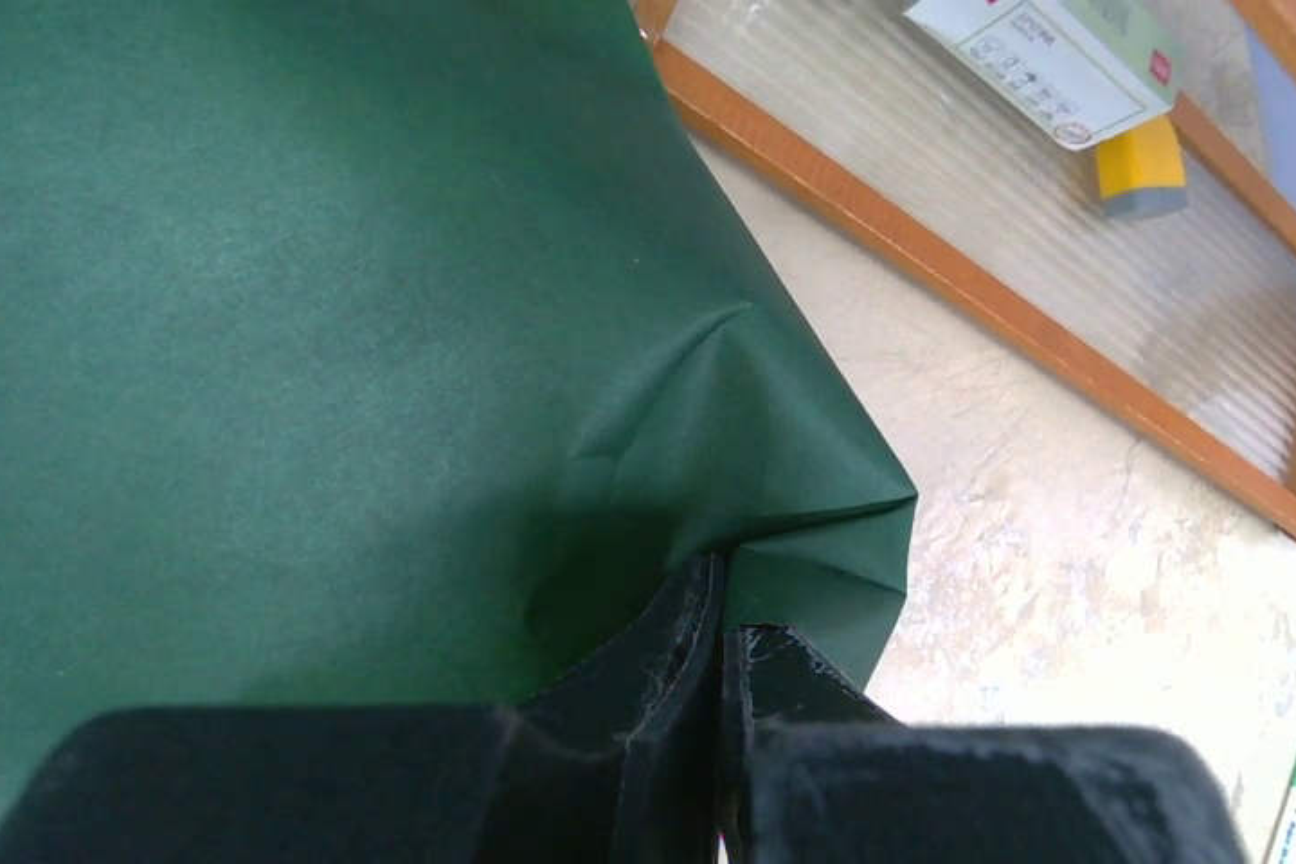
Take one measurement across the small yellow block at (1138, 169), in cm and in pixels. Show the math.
Real size: about 4.5 cm
Edge pixels: (1097, 178), (1184, 161)
Size in the image = sqrt((1184 - 1097)^2 + (178 - 161)^2) = 89 px
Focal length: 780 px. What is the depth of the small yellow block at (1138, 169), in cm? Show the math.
Depth = focal length * real size / size in the image = 780 * 4.5 / 89 = 39.4 cm
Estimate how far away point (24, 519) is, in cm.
15.4
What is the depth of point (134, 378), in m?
0.152
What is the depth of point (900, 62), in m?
0.345
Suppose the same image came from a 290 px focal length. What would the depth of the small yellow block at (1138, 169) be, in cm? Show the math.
Depth = focal length * real size / size in the image = 290 * 4.5 / 89 = 14.7 cm
